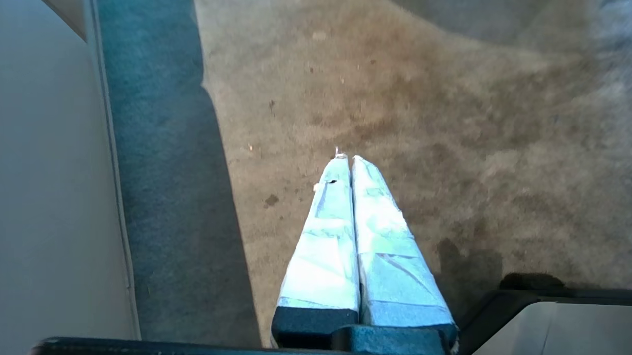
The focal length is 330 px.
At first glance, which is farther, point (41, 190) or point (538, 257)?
point (538, 257)

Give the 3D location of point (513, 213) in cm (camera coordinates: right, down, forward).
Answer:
(36.9, 6.7, 61.2)

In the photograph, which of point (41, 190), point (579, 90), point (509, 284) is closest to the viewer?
point (41, 190)

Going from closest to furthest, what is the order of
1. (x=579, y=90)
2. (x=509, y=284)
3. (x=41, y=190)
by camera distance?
(x=41, y=190) < (x=509, y=284) < (x=579, y=90)

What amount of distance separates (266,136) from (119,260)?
12.94 inches

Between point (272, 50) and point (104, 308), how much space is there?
0.533 metres

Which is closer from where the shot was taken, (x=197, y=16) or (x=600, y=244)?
(x=600, y=244)

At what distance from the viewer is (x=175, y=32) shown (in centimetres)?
69.4

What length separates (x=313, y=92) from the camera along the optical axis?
66.3cm

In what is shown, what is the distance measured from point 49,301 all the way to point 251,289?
1.094ft

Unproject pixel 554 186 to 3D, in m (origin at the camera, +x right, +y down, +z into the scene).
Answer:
(0.451, 0.017, 0.618)

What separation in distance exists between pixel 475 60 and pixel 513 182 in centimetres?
25.2

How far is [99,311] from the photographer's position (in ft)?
1.252

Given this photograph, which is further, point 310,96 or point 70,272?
point 310,96

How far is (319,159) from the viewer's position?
0.640m

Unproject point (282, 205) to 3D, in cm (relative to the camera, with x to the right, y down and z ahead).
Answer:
(-6.4, 5.3, 62.8)

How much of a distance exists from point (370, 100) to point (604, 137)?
1.493ft

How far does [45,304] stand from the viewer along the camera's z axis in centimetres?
30.8

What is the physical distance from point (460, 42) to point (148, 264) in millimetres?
749

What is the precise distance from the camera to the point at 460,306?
0.588 metres

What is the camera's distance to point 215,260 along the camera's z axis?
61.5cm

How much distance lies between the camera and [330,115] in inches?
25.76

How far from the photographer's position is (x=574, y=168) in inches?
24.51
